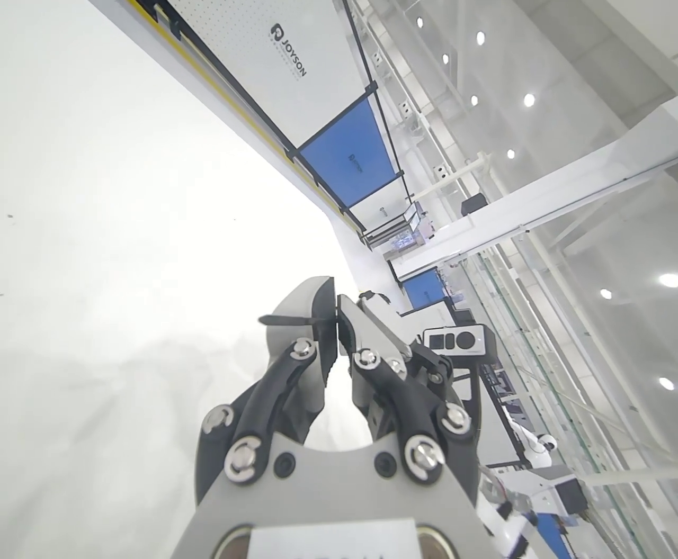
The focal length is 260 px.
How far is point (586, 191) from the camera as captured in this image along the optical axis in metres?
2.27

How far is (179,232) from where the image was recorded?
23.9 cm

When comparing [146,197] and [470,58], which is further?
[470,58]

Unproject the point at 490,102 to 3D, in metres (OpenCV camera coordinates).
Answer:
(2.435, -2.970, 3.645)

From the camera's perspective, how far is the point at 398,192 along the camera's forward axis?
356.7cm

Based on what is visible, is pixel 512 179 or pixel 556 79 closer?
pixel 556 79

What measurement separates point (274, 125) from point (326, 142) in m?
0.55

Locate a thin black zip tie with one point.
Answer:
[286,321]

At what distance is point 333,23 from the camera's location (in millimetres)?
1476

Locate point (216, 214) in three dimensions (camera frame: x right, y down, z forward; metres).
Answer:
(-0.146, -0.100, 0.300)

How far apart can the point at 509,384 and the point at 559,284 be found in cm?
209.3

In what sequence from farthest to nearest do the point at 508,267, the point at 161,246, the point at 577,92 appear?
1. the point at 508,267
2. the point at 577,92
3. the point at 161,246

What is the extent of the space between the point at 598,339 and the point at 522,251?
5.658ft

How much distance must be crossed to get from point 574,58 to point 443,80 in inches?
111.86

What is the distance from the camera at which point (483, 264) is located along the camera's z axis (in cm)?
489.2

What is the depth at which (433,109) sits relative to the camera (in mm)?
4705

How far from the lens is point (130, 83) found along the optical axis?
25.2 centimetres

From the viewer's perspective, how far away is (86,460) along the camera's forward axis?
0.402 feet
